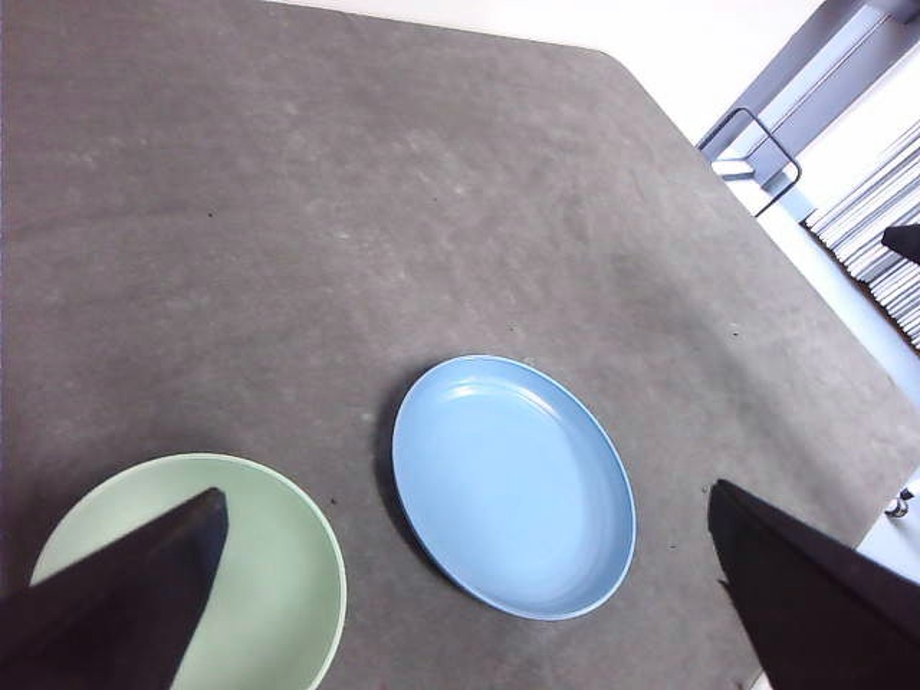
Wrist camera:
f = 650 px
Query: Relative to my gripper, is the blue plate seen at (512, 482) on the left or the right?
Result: Right.
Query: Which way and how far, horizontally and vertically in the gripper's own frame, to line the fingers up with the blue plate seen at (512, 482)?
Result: 3.0 centimeters right and 19.5 centimeters down.
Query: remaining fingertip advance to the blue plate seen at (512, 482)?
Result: 31.5 centimeters.
